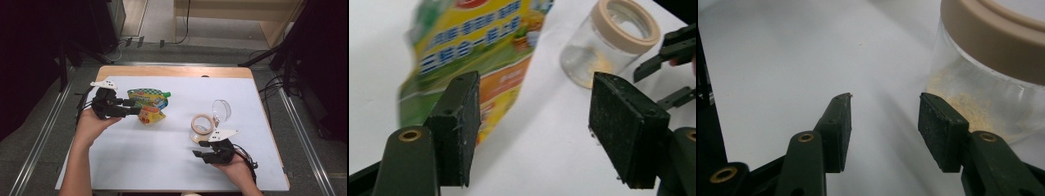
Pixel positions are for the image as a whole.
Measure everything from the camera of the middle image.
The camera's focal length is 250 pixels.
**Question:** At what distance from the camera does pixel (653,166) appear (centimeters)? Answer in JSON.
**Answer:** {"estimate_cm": 7.8}

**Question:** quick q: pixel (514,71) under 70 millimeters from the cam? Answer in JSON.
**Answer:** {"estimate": false}

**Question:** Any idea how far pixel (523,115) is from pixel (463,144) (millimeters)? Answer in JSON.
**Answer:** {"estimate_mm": 210}

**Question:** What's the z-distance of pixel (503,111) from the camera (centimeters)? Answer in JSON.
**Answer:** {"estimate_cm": 20.4}

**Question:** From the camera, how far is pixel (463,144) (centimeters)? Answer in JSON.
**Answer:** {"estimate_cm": 7.8}

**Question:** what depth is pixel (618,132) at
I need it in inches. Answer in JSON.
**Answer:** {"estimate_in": 3.4}

